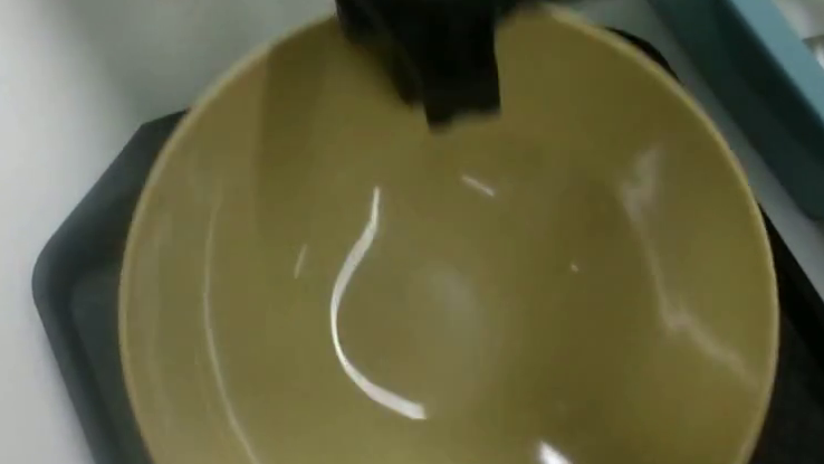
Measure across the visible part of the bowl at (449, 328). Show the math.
True size: about 19.6 cm
Edge pixels: (120, 342), (778, 317)
Apparent size = sqrt((778 - 120)^2 + (342 - 317)^2) = 658 px
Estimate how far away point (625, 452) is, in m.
0.33
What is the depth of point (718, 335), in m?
0.32
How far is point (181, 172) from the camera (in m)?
0.31
